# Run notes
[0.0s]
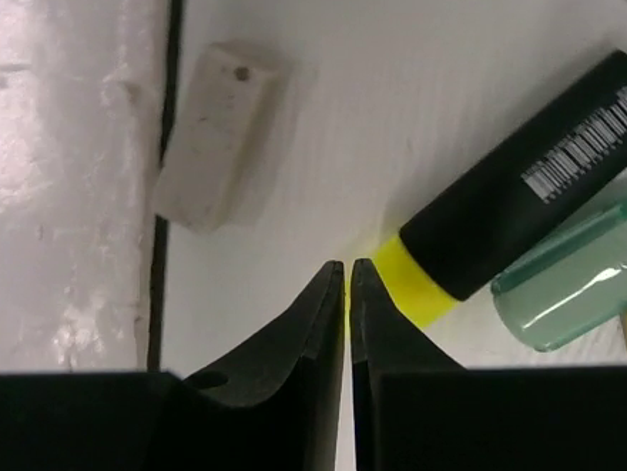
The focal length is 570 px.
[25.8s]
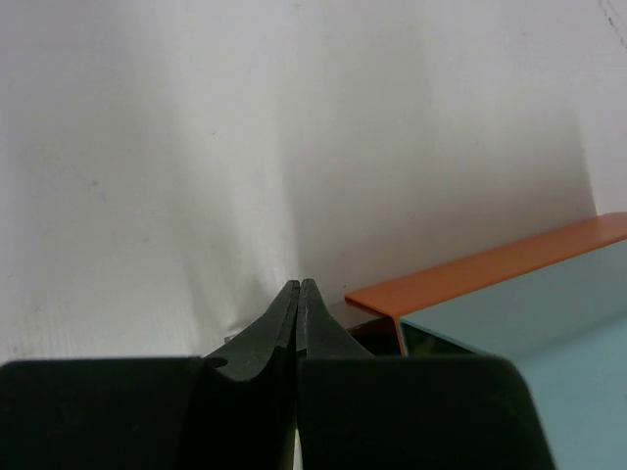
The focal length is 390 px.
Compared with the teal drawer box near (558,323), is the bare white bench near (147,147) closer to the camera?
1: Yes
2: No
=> 2: No
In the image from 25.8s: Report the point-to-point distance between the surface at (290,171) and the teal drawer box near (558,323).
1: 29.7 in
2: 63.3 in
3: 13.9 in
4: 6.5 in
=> 4: 6.5 in
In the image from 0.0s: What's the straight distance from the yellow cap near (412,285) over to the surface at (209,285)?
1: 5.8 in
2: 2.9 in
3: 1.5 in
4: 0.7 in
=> 2: 2.9 in
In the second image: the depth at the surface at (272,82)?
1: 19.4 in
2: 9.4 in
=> 2: 9.4 in
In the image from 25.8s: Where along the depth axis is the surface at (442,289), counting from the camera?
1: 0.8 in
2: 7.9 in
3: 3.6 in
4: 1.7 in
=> 2: 7.9 in
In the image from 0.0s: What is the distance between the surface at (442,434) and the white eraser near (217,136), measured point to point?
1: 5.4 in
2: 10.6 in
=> 1: 5.4 in
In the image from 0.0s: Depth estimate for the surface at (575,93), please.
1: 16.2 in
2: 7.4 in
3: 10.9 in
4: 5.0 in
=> 4: 5.0 in
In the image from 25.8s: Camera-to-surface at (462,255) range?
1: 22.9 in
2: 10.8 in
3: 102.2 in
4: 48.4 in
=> 2: 10.8 in
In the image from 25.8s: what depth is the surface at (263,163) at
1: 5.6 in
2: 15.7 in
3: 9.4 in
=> 3: 9.4 in
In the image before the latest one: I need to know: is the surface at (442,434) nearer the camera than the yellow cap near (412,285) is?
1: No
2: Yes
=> 2: Yes
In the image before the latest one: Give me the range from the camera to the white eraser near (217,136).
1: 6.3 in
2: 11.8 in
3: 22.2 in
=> 1: 6.3 in
